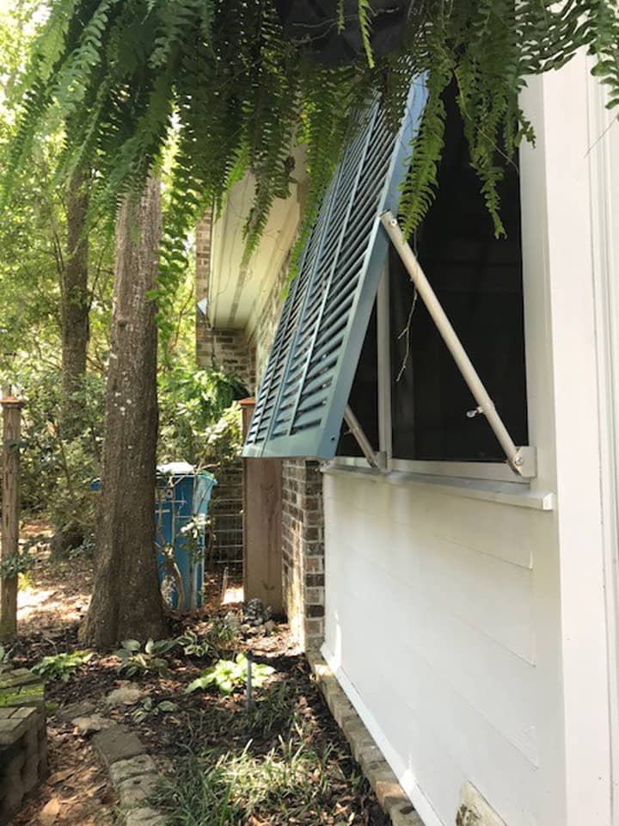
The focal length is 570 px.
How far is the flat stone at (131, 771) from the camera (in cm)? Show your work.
Opposite edges: (109, 776), (153, 761)
True size ≈ 21.9 cm
Size in pixels = √((153 - 109)² + (776 - 761)²) = 46 px
Depth = focal length · true size / size in pixels = 570 · 21.9 / 46 = 271.4 cm
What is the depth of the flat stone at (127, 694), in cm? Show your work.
Opposite edges: (105, 699), (143, 693)
True size ≈ 23.5 cm
Size in pixels = √((143 - 105)² + (699 - 693)²) = 38 px
Depth = focal length · true size / size in pixels = 570 · 23.5 / 38 = 352.5 cm
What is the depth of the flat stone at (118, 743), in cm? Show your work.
Opposite edges: (96, 752), (137, 735)
True size ≈ 22.8 cm
Size in pixels = √((137 - 96)² + (752 - 735)²) = 44 px
Depth = focal length · true size / size in pixels = 570 · 22.8 / 44 = 295.4 cm
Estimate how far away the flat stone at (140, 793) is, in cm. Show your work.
Opposite edges: (117, 791), (155, 791)
True size ≈ 16.4 cm
Size in pixels = 155 - 117 = 38 px
Depth = focal length · true size / size in pixels = 570 · 16.4 / 38 = 246.0 cm
